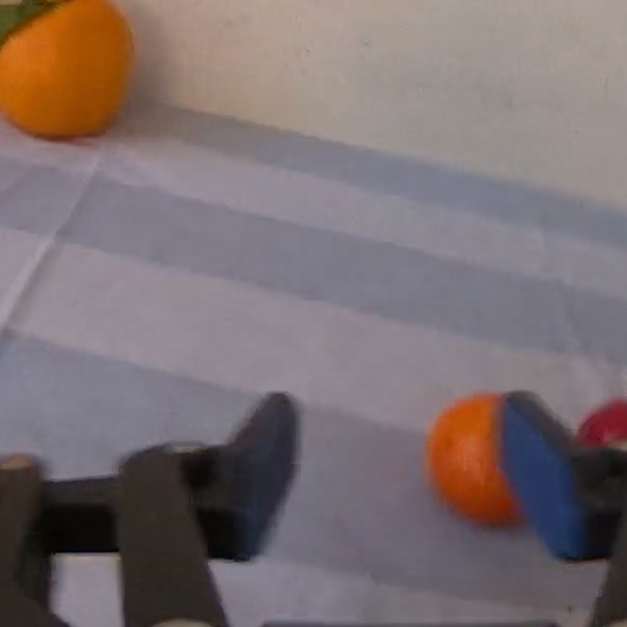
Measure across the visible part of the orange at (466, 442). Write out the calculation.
Actual size ~ 3.7 cm
Opposite edges: (461, 397), (476, 524)
Size in pixels = sqrt((476 - 461)**2 + (524 - 397)**2) = 128 px
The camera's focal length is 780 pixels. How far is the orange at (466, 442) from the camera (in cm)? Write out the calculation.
Distance = focal length * actual size / size in pixels = 780 * 3.7 / 128 = 22.5 cm
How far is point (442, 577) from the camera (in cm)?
19.8
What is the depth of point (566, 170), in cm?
48.3
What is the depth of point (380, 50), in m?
0.444
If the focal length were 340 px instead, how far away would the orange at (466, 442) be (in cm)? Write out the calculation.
Distance = focal length * actual size / size in pixels = 340 * 3.7 / 128 = 9.8 cm
